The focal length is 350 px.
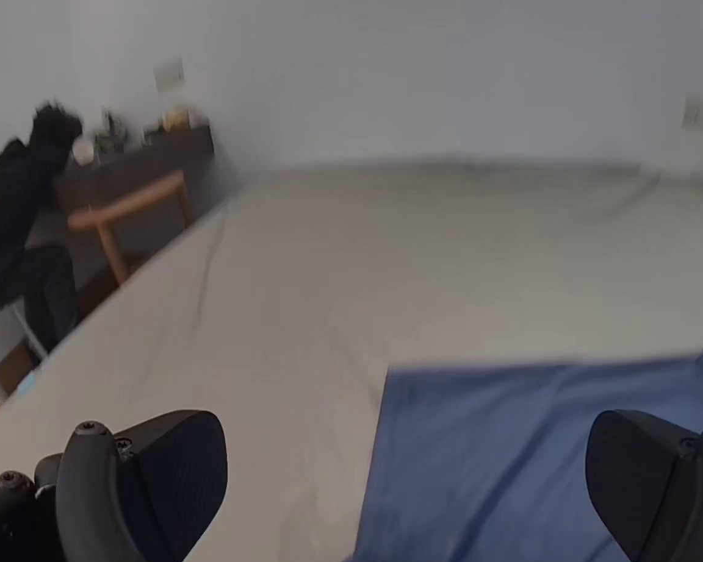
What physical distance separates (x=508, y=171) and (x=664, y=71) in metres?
0.758

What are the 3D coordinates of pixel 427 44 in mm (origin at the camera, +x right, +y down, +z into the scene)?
(228, -787, 950)

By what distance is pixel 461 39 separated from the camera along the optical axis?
0.912 metres

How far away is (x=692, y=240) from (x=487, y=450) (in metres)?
0.737

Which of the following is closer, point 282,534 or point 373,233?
point 282,534

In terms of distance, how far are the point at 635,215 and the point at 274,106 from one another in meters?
1.277

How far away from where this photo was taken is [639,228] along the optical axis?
61.8 centimetres

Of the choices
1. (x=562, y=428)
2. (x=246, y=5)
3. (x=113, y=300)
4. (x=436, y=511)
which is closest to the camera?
(x=436, y=511)

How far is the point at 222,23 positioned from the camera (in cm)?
105.9

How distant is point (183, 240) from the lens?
899 millimetres

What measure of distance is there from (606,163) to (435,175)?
675mm

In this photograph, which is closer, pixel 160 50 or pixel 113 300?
pixel 113 300

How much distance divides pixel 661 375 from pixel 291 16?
1.427m

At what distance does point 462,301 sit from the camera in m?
0.531

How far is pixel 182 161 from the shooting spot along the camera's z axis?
121.9 cm

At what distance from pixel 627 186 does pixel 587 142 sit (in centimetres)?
24.9

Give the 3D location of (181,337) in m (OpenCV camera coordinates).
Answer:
(-0.291, 0.100, 0.549)

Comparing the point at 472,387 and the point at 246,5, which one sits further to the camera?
the point at 246,5

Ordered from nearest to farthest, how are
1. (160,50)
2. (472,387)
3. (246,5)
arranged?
(472,387), (246,5), (160,50)

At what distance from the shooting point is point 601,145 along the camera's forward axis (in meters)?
0.963

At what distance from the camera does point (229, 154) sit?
4.530ft

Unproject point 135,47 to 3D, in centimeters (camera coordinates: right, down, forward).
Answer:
(-106.7, -103.1, 118.3)

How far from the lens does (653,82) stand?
761mm
